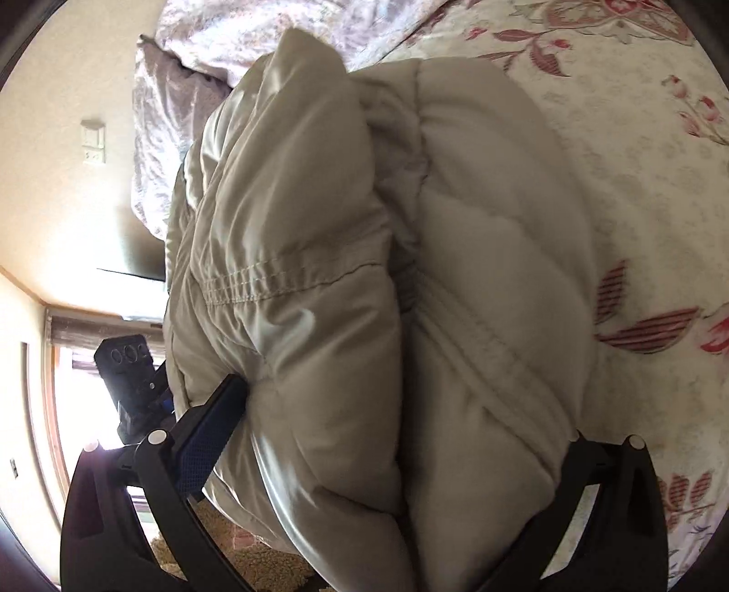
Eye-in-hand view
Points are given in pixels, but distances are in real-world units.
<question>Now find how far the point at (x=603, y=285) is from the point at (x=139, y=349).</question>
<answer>Roughly 0.414 metres</answer>
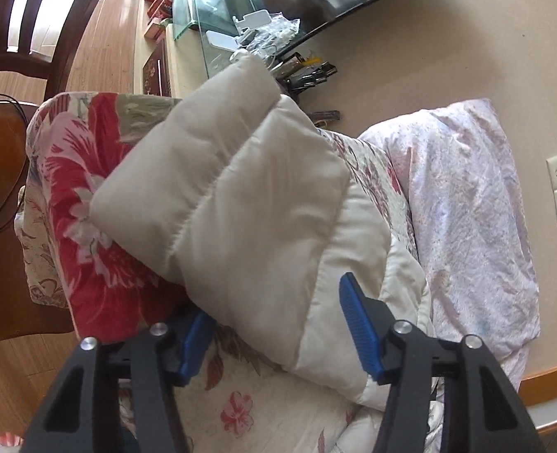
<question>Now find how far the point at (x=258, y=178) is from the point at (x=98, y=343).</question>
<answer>Roughly 0.098 metres</answer>
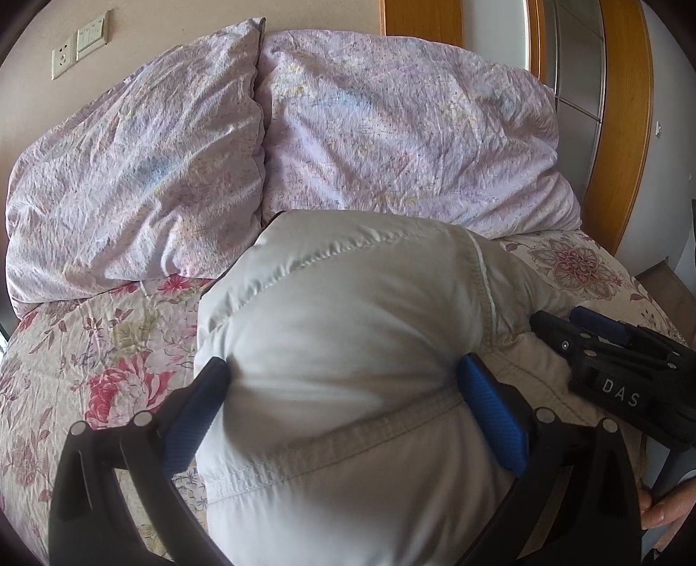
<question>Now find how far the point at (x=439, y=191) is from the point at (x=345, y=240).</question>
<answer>Roughly 0.266 metres</answer>
